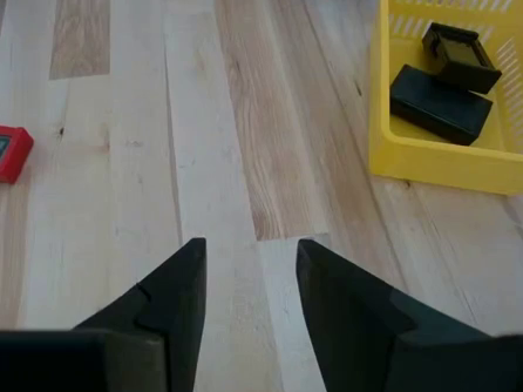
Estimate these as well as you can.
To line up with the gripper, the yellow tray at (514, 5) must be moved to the left in this image.
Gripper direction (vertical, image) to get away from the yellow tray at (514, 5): down.
